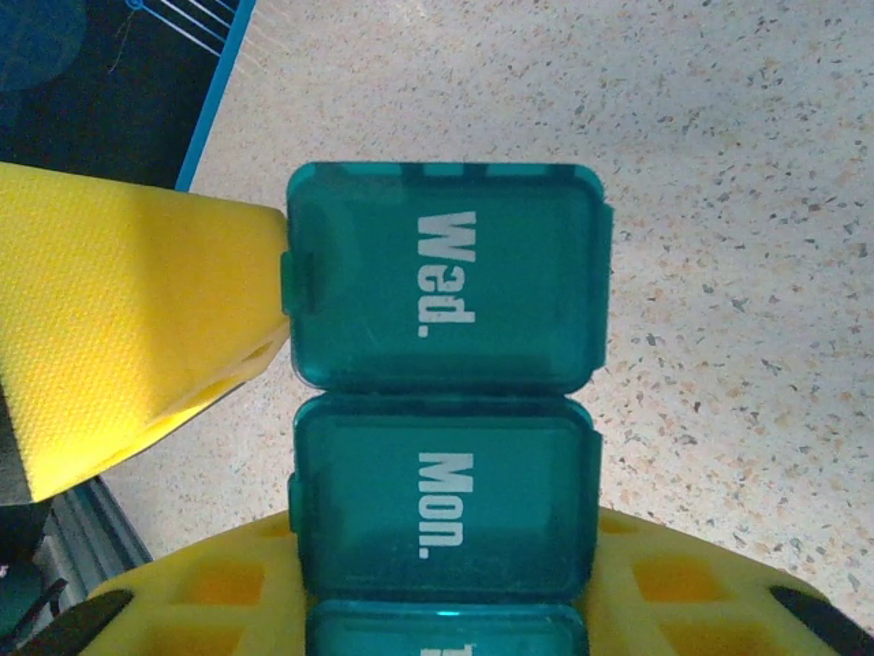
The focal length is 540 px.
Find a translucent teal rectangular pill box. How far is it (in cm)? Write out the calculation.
Location: (434, 276)
Edge pixels: (283, 276), (608, 279)
Size in pixels = √((608 − 283)² + (279 − 276)²) = 325 px
Real size ≈ 4.1 cm
Depth = focal length × real size / size in pixels = 540 × 4.1 / 325 = 6.8 cm
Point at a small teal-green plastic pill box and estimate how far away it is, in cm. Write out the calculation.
Location: (342, 627)
Edge pixels: (306, 628), (583, 628)
Size in pixels = 583 − 306 = 277 px
Real size ≈ 3.6 cm
Depth = focal length × real size / size in pixels = 540 × 3.6 / 277 = 7.0 cm
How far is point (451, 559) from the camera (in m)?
0.07
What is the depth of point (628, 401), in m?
0.20
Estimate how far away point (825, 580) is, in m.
0.15
